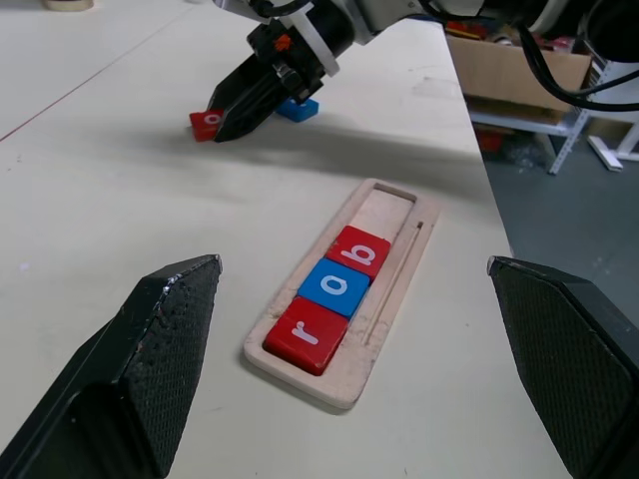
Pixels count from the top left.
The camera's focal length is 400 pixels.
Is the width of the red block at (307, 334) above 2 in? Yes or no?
No

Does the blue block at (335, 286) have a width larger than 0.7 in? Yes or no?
Yes

